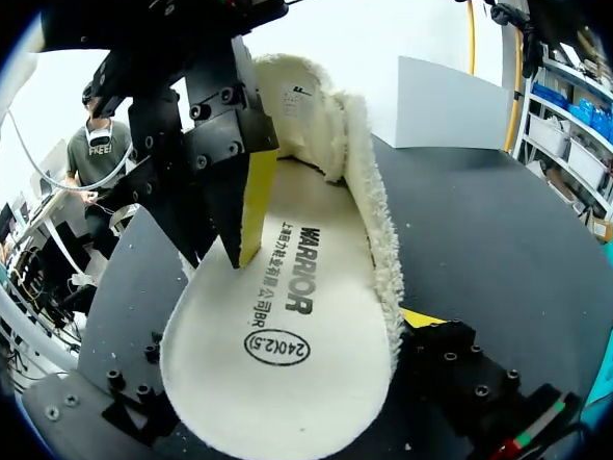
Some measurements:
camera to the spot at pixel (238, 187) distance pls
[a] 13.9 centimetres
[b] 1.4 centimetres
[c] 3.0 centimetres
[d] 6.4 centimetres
d
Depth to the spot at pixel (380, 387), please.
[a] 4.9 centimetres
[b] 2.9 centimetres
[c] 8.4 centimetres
a
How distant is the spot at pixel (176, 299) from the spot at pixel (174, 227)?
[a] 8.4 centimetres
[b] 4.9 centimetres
a
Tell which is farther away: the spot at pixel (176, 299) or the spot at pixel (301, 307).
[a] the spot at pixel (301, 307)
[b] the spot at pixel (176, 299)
b
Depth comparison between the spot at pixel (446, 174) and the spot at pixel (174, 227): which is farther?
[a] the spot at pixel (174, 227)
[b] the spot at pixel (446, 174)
b
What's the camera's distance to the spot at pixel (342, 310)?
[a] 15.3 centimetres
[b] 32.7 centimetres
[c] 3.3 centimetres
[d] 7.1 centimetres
d
